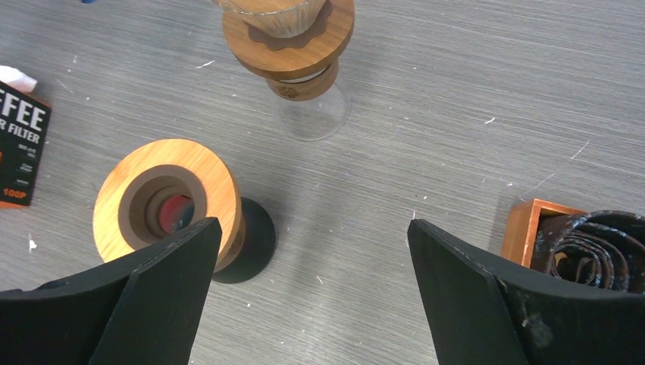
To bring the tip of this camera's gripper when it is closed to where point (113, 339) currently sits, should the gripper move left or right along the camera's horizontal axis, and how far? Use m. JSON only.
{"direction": "left", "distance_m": 0.044}

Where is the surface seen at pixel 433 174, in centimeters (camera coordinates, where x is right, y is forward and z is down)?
(12.0, 34.5, -1.3)

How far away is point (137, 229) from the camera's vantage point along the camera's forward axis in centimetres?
21.7

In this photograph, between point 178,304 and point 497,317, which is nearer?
point 497,317

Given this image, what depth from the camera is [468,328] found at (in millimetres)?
93

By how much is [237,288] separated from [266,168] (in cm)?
13.1

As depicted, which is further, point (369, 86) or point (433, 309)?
point (369, 86)

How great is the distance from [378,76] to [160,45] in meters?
0.285

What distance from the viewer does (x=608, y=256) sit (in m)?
0.270

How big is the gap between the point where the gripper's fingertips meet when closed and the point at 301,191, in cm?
20.8

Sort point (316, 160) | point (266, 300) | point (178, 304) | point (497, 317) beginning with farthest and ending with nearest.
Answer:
1. point (316, 160)
2. point (266, 300)
3. point (178, 304)
4. point (497, 317)

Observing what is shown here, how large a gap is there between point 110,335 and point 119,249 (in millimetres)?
159

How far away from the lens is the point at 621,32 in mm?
362

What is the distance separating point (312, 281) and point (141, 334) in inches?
10.06

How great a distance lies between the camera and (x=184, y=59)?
1.363ft

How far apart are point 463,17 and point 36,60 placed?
55.9 cm

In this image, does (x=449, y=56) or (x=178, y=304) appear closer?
(x=178, y=304)

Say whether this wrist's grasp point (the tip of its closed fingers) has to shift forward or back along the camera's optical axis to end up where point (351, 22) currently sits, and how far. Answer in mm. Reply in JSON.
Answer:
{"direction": "forward", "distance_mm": 86}

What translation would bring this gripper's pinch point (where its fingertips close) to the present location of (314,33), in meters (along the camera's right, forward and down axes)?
(0.000, 0.085, -0.128)

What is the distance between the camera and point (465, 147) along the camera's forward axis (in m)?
0.348

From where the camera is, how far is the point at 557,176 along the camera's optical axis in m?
0.330

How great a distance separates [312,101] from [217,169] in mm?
192

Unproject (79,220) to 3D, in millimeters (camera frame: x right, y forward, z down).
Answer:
(-276, 377, 39)

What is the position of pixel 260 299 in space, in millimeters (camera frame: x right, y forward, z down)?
(-59, 332, 115)

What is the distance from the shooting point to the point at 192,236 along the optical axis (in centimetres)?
12.0

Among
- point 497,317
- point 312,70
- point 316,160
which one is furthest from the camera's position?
point 316,160

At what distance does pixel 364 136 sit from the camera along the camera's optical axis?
1.193 feet
